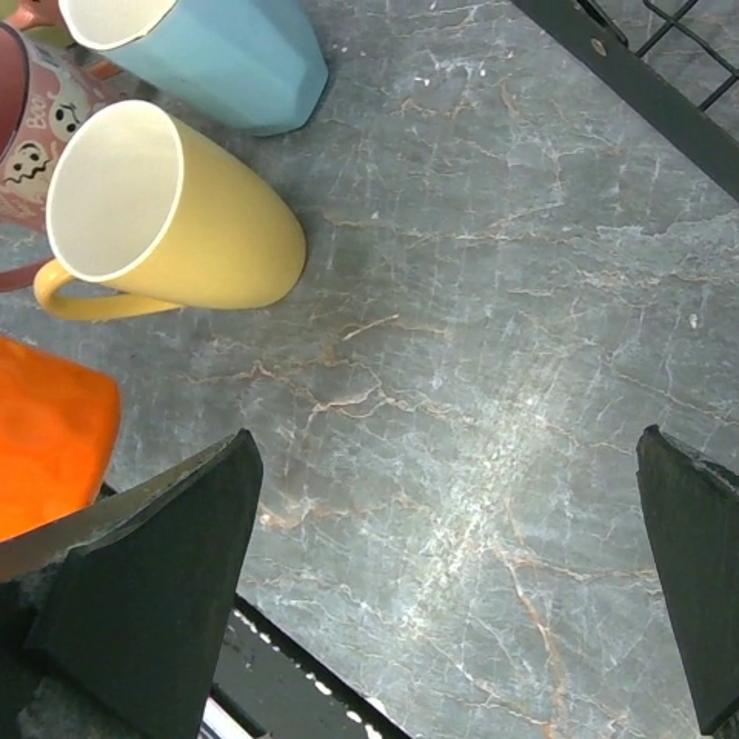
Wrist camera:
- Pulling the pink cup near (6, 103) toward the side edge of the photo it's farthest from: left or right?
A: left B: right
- B
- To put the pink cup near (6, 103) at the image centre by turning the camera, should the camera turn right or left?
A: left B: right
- A
